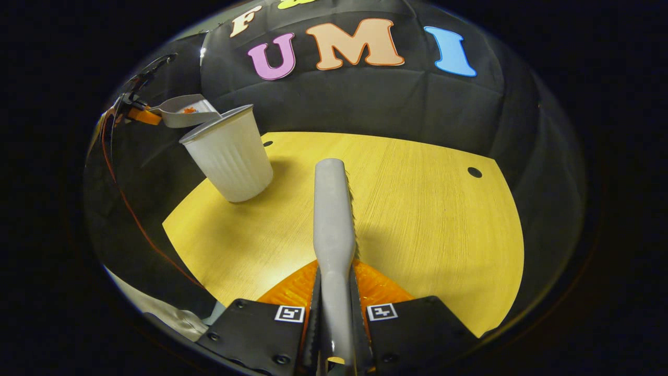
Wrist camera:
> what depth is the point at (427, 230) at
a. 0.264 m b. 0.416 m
a. 0.264 m
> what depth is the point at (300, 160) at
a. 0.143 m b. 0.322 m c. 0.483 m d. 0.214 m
c. 0.483 m
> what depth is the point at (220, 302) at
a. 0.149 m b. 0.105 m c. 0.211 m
c. 0.211 m
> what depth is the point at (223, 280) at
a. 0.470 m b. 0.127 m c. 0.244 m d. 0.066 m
c. 0.244 m
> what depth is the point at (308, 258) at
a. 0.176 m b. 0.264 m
b. 0.264 m
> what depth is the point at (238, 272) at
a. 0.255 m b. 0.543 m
a. 0.255 m
